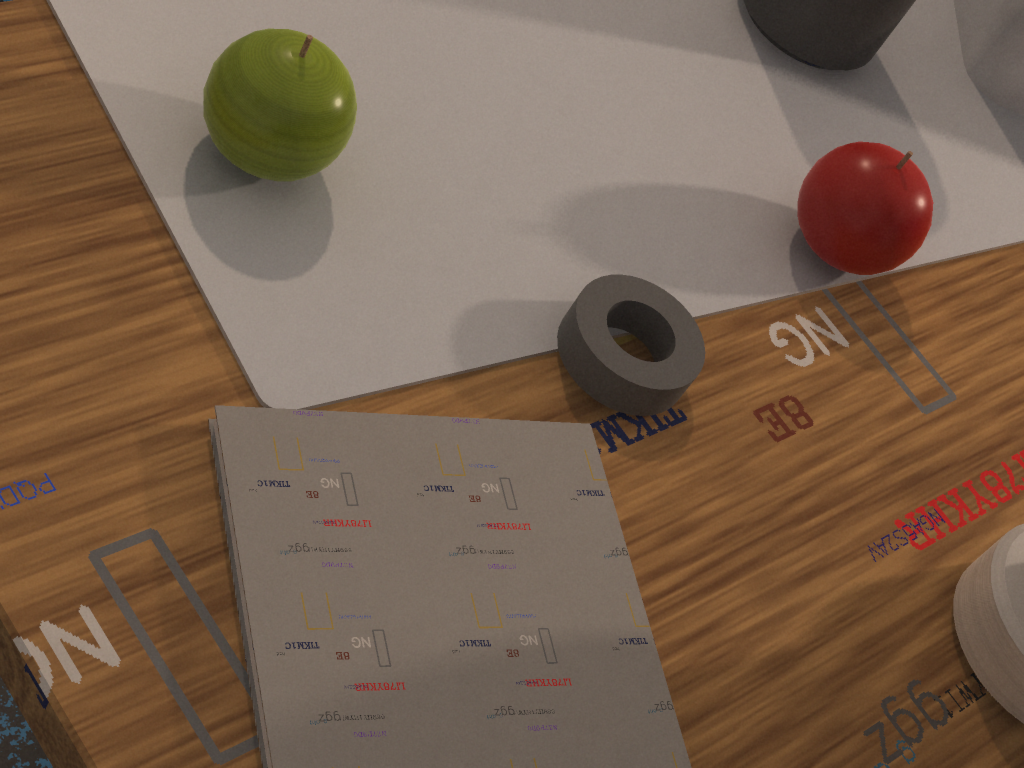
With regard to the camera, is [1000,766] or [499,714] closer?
[499,714]

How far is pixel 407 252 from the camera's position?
29.54 inches

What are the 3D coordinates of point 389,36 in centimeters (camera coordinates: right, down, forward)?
(-5.6, -16.0, 82.8)

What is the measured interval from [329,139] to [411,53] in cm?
12.8

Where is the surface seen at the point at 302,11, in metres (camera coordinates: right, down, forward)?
(-0.095, -0.168, 0.814)

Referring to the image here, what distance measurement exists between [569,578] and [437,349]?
0.372 feet

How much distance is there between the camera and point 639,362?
2.425ft

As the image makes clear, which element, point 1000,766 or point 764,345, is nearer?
point 1000,766

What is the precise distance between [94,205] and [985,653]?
398 millimetres

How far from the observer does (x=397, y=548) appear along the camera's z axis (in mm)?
649

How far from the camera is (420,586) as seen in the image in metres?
0.644

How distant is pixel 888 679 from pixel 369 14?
0.378 meters

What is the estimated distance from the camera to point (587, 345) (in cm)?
73.3

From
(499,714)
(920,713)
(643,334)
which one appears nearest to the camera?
(499,714)

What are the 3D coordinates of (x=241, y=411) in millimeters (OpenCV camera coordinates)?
(-99, 10, 658)

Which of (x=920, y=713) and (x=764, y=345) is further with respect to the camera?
(x=764, y=345)

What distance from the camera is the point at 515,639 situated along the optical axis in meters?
0.647

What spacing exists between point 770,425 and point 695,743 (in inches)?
6.67

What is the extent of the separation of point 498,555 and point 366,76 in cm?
25.2

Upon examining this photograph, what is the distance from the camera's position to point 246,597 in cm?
61.2

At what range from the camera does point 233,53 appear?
2.329ft

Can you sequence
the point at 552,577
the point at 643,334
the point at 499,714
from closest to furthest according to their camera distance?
the point at 499,714, the point at 552,577, the point at 643,334

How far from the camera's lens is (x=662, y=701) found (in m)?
0.657
